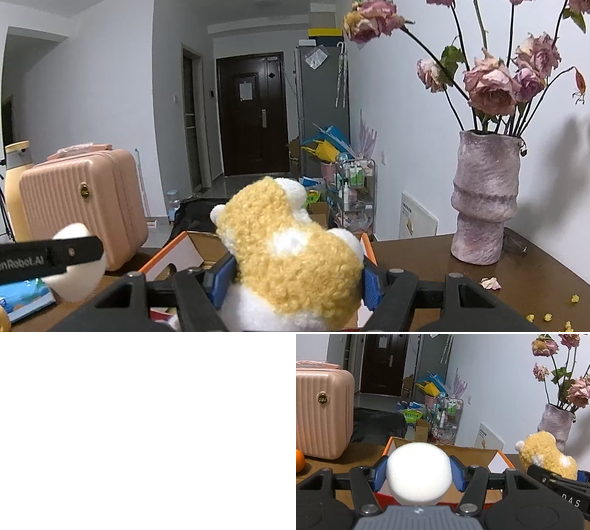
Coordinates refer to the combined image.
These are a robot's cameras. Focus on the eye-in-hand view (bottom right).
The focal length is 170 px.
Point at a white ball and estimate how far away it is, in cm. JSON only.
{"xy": [419, 473], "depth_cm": 12.3}
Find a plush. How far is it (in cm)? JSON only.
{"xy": [546, 454], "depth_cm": 15.7}
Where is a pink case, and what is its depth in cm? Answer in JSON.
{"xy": [304, 411], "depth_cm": 34.6}
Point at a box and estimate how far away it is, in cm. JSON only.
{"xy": [479, 454], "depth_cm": 47.9}
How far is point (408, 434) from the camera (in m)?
2.457
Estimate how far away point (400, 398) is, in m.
4.673
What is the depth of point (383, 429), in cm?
121.5
